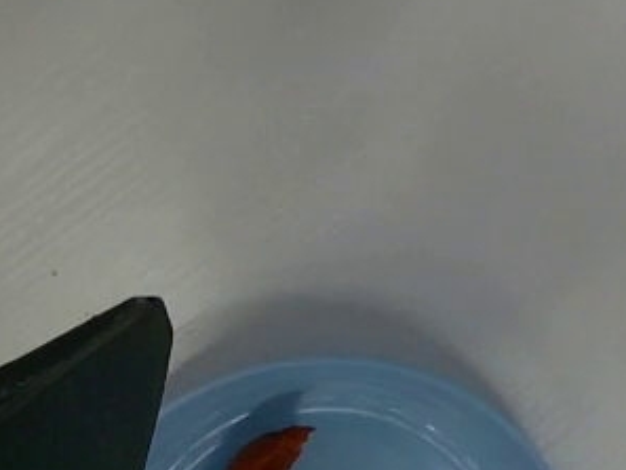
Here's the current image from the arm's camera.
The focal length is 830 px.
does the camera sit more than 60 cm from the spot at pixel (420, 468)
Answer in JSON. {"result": false}
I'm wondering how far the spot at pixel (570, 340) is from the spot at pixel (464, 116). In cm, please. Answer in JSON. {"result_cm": 9.8}
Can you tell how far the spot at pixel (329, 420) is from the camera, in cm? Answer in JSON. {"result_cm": 31.2}
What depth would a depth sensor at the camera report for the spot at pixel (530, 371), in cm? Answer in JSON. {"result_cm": 31.9}
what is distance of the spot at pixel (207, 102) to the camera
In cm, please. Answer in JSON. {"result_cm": 30.4}
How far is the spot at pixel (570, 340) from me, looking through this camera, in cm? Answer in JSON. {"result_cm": 31.8}
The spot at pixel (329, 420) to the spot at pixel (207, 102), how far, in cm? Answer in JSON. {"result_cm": 12.6}
